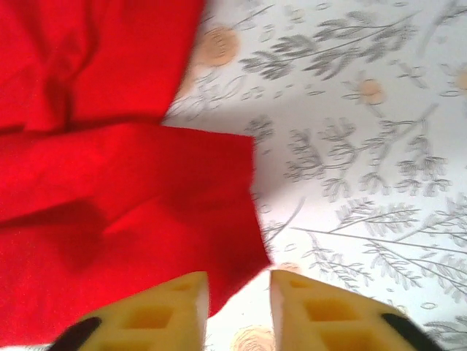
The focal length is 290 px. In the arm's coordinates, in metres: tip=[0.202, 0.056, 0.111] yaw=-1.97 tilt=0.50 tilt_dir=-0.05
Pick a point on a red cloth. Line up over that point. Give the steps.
Red cloth: at (115, 208)
Going straight down, the gripper lands at: (264, 232)
Offset right in the image ~ -0.099 m
Offset up in the image ~ 0.017 m
Image right, in the arm's axes = (cos(yaw), sin(yaw)) = (cos(-1.97), sin(-1.97)) = (-0.389, -0.921)
Image up, in the arm's axes = (-sin(yaw), cos(yaw)) = (0.921, -0.389)
Move = offset right * image right + offset up * image up = -0.099 * (-0.389, -0.921) + 0.017 * (0.921, -0.389) = (0.054, 0.085) m
New position = tip + move = (0.202, 0.056) + (0.054, 0.085) = (0.256, 0.141) m
Length of the move = sqrt(0.054**2 + 0.085**2) = 0.101 m
Lined up before moving (within 0.02 m)? 0.101 >= 0.02, so no
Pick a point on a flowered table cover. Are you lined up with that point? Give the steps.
Flowered table cover: at (347, 89)
Going straight down, the gripper lands at: (264, 232)
Offset right in the image ~ 0.055 m
Offset up in the image ~ 0.093 m
Image right, in the arm's axes = (cos(yaw), sin(yaw)) = (cos(-1.97), sin(-1.97)) = (-0.389, -0.921)
Image up, in the arm's axes = (-sin(yaw), cos(yaw)) = (0.921, -0.389)
Move = offset right * image right + offset up * image up = 0.055 * (-0.389, -0.921) + 0.093 * (0.921, -0.389) = (0.064, -0.087) m
New position = tip + move = (0.202, 0.056) + (0.064, -0.087) = (0.266, -0.031) m
Length of the move = sqrt(0.064**2 + (-0.087)**2) = 0.108 m
Lined up (within 0.02 m)? 0.108 >= 0.02, so no
